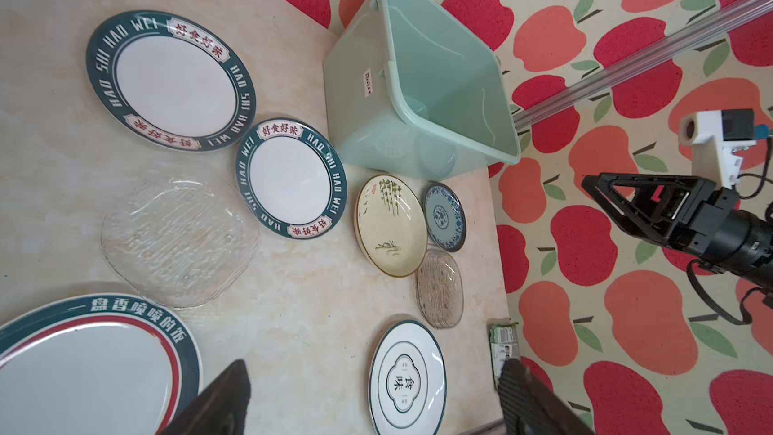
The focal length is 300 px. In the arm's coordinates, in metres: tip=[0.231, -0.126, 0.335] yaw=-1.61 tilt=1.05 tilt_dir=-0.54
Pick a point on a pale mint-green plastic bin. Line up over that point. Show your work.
Pale mint-green plastic bin: pixel (390, 61)
Where the gripper would land: (184, 350)
Offset right in the image ≈ 0.137 m
Offset up in the image ≈ 0.317 m
Image right, in the arm's axes = (cos(yaw), sin(yaw)) = (cos(-1.61), sin(-1.61)) = (-0.039, -0.999)
Image up, in the arm's axes = (-sin(yaw), cos(yaw)) = (0.999, -0.039)
Move = offset right × image right + offset up × image up = 0.137 × (-0.039, -0.999) + 0.317 × (0.999, -0.039) = (0.311, -0.149) m
Goal = tip + move = (0.231, -0.126) + (0.311, -0.149) = (0.542, -0.275) m
Length of the move = √(0.311² + (-0.149)²) = 0.345 m
Lined up to begin with (within 0.02 m)? 0.345 ≥ 0.02, so no
